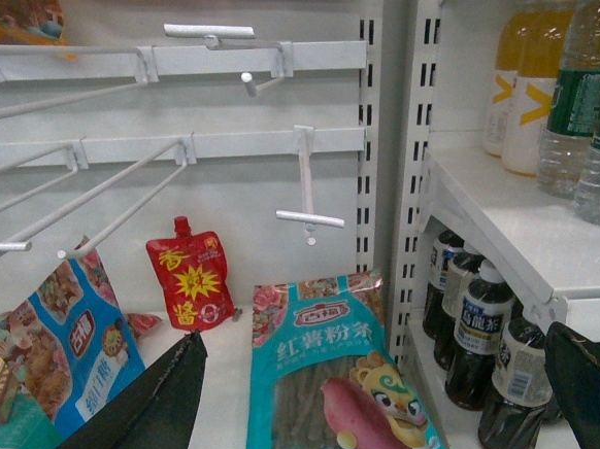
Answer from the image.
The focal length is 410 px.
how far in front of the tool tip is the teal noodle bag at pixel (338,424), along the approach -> 192 mm.
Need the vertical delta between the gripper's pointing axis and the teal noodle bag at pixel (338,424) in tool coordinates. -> Down 281 mm.
